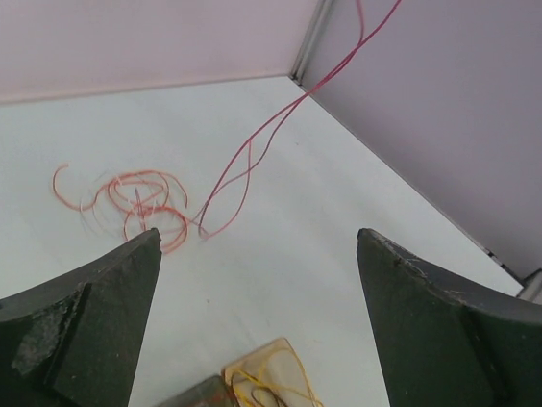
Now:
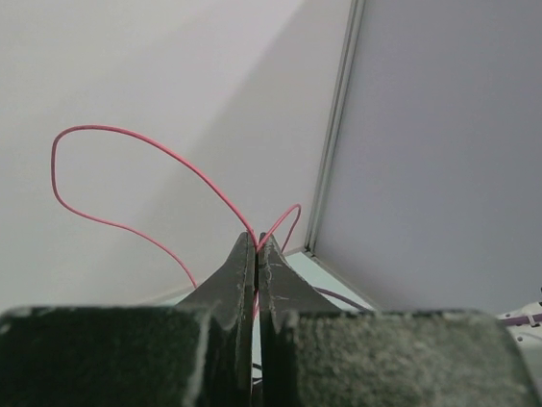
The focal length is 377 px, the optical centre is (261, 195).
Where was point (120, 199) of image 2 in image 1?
out of view
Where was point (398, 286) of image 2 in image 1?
[398, 125]
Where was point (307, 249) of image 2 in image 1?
[293, 77]
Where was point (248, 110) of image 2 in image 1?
out of view
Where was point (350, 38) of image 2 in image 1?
out of view
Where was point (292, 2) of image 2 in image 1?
out of view
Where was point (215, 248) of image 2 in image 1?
[186, 38]
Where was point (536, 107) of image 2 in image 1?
out of view
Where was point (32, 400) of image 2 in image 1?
on the gripper
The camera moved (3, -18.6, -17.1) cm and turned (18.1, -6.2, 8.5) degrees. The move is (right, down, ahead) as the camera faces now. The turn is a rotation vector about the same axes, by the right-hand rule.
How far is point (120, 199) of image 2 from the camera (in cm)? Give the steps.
Match in image 1: out of view, so can't triangulate
Depth ≈ 77.6 cm
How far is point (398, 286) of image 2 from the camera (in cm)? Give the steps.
Match in image 1: (398, 125)
Lens distortion: small
Without the rotation = (398, 125) rotated by (-18.1, 6.2, -8.5) degrees = (440, 221)
Parallax in y = 221 - 286 = -65 px
Pixels from centre = 221 - 195 = 26 px
Depth = (focal length · move down - pixels from centre · move ahead) / parallax = (377 · (-18.6) - 26 · (-17.1)) / (-65) = (-7012.2 - (-444.6)) / (-65) = -6567.6 / (-65) = 101.0 cm
